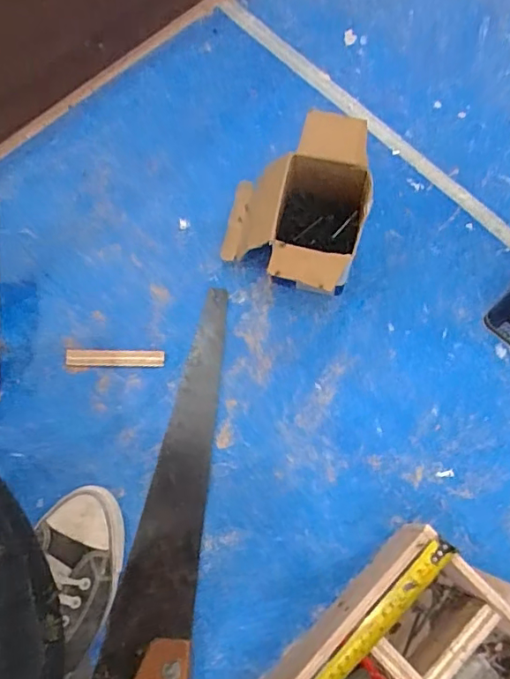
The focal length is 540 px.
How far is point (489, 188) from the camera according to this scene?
69.9 cm

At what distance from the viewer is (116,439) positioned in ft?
2.046

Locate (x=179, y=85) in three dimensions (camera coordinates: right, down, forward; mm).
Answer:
(-108, -363, 766)

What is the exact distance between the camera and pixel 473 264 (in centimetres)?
67.5

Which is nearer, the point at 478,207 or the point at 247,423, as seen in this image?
the point at 247,423

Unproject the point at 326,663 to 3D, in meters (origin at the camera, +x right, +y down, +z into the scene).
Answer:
(0.063, 0.286, 0.472)

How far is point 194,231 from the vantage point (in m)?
0.697

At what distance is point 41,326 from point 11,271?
0.276 ft

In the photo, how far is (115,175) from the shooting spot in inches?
29.04

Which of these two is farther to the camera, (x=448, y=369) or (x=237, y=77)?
(x=237, y=77)

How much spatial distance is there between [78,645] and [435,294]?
21.78 inches

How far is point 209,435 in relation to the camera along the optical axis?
2.047ft

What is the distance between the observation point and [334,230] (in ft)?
2.150

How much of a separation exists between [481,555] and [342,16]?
74.5 cm

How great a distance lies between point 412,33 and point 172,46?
346mm

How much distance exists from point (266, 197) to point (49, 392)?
34.6 centimetres

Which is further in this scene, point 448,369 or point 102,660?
point 448,369

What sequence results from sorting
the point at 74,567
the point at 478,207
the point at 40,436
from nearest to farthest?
the point at 74,567, the point at 40,436, the point at 478,207

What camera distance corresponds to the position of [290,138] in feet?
2.310

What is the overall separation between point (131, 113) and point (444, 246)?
46.3 cm

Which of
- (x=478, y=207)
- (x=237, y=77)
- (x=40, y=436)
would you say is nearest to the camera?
(x=40, y=436)

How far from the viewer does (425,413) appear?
0.623 metres

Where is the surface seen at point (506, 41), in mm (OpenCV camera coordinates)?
(357, -424, 761)
